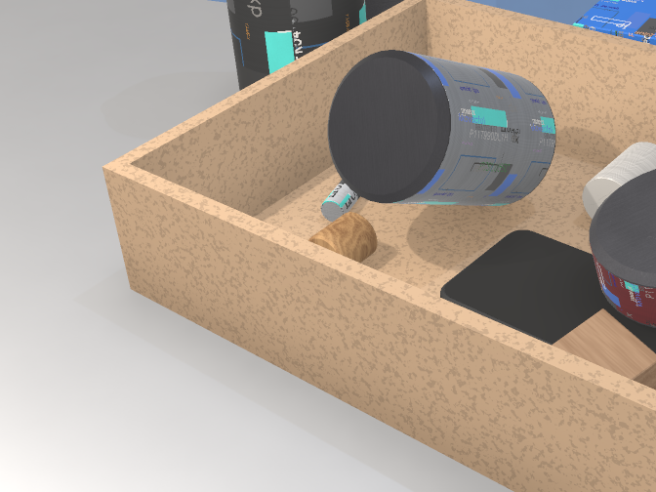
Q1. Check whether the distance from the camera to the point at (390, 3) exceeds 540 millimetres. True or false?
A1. true

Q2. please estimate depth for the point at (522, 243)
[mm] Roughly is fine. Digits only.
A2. 566

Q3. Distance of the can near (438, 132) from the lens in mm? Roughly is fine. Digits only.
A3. 506

